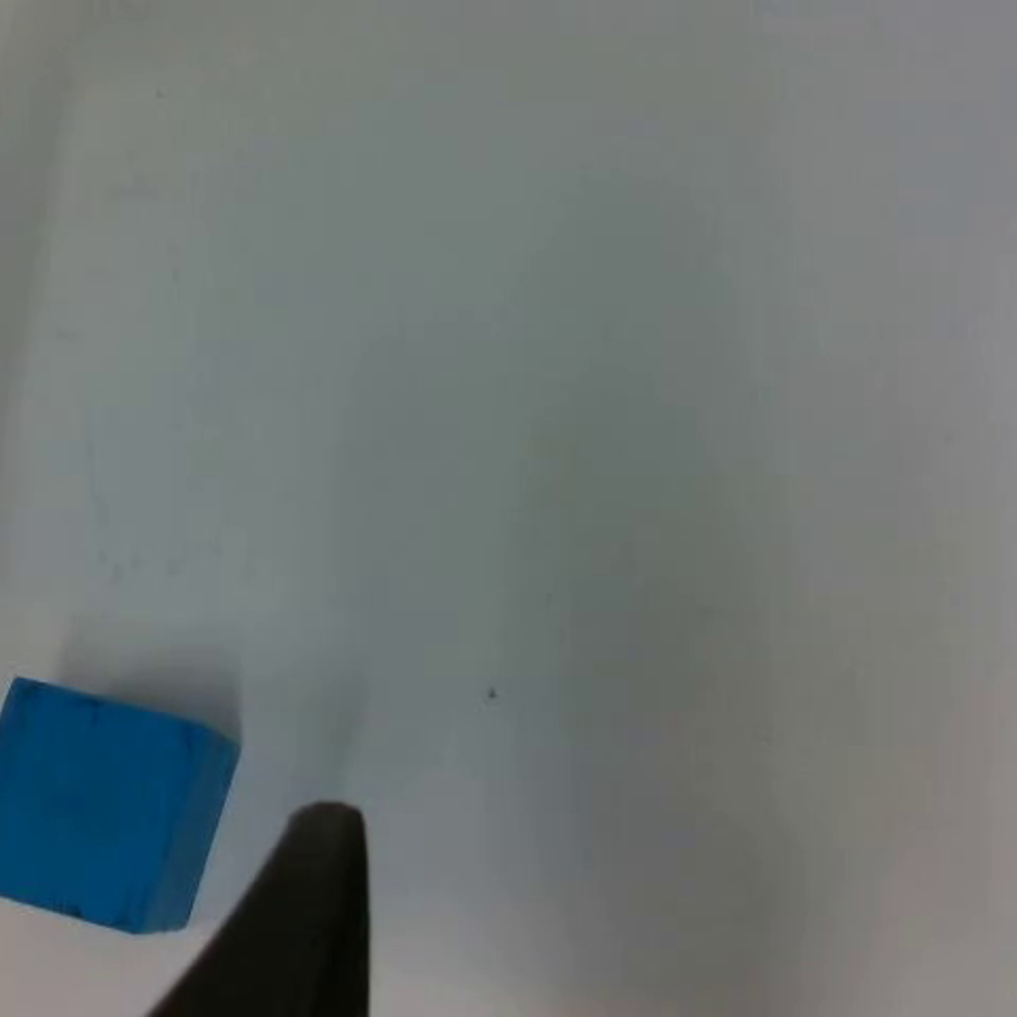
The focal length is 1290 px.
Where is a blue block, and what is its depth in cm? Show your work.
Location: (96, 804)
Edge pixels: (62, 912), (122, 706)
Span in pixels = sqrt((122 - 62)^2 + (912 - 706)^2) = 215 px
True span ≈ 4.7 cm
Distance = focal length * true span / span in pixels = 1290 * 4.7 / 215 = 28.2 cm
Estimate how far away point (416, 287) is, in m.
0.384
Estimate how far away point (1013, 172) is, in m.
0.383
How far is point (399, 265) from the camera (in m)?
0.387
